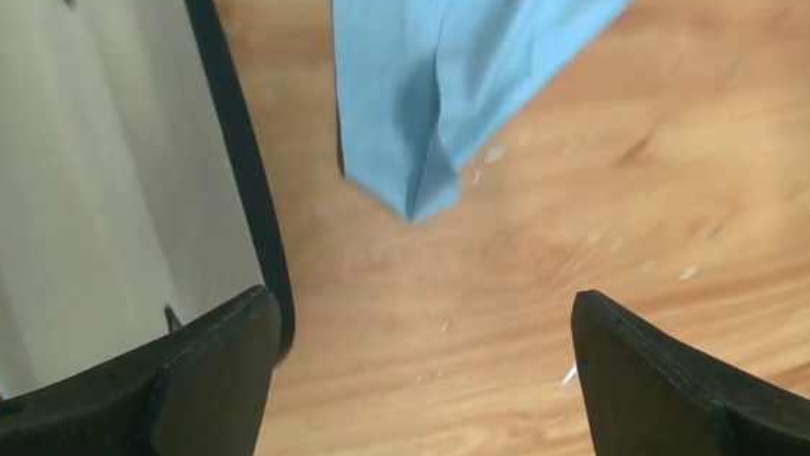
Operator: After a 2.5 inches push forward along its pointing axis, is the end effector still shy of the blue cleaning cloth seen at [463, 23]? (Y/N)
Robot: Y
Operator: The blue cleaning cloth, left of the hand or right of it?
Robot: right
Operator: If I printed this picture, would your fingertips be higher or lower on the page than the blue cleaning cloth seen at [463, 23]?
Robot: lower
